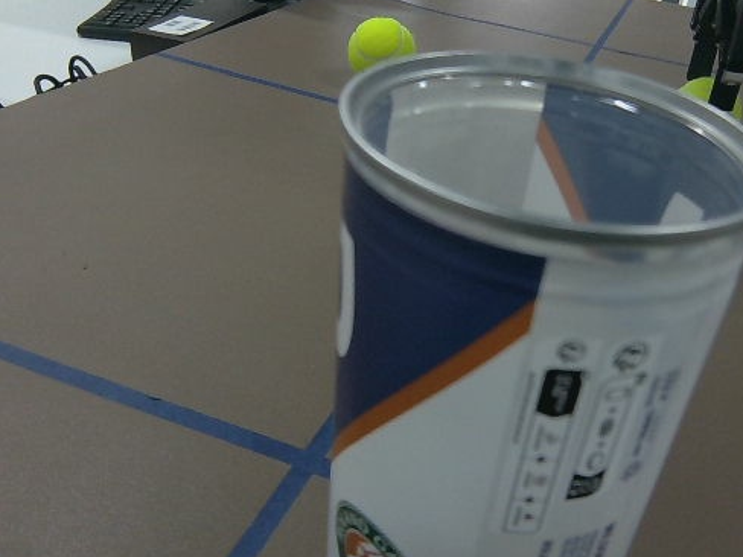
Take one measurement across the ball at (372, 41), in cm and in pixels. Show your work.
Real span ~ 6.5 cm
Edges: (348, 50), (409, 30)
Span in the image = sqrt((409 - 348)**2 + (50 - 30)**2) = 64 px
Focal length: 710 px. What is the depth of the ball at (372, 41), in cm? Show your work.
Distance from the camera = focal length * real span / span in the image = 710 * 6.5 / 64 = 72.1 cm
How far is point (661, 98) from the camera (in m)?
0.148
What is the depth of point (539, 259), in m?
0.099
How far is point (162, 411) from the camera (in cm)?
33.3
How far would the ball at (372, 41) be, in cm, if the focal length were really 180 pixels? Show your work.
Distance from the camera = focal length * real span / span in the image = 180 * 6.5 / 64 = 18.3 cm
